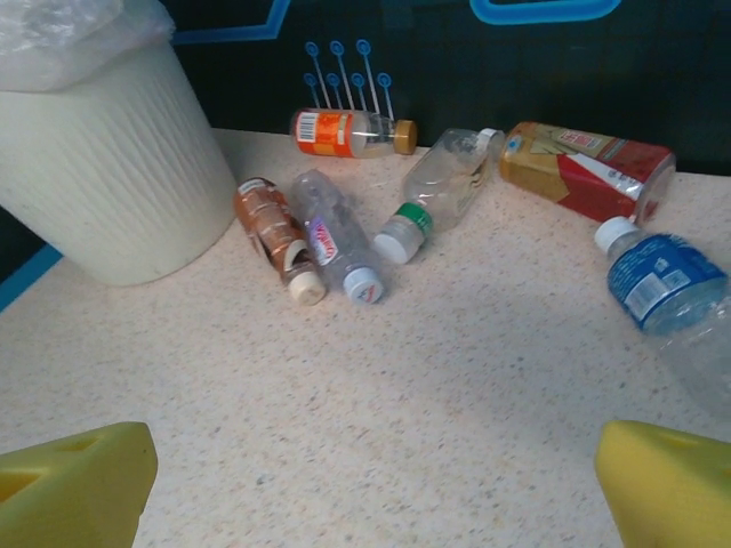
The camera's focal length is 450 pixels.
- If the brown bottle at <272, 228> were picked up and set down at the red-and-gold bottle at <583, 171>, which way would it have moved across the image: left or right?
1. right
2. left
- 1
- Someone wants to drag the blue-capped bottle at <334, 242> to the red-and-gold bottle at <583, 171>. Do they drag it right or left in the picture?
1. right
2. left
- 1
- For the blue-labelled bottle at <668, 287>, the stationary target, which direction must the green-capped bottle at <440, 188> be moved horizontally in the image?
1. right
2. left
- 1
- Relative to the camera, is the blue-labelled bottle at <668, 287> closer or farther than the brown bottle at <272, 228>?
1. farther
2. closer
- 2
